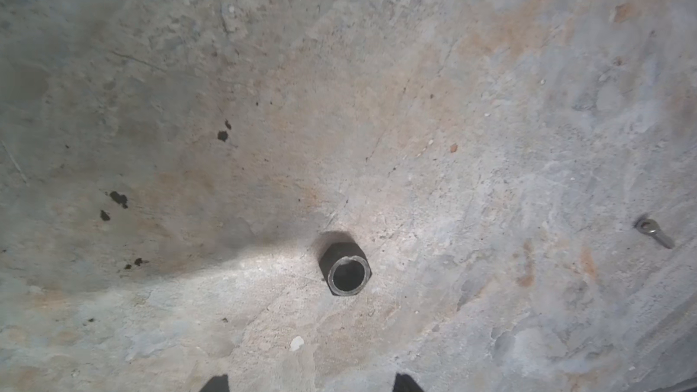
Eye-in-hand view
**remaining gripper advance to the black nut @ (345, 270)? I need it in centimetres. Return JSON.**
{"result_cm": 4.7}

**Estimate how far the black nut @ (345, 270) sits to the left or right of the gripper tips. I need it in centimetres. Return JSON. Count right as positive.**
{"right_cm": 1.6}

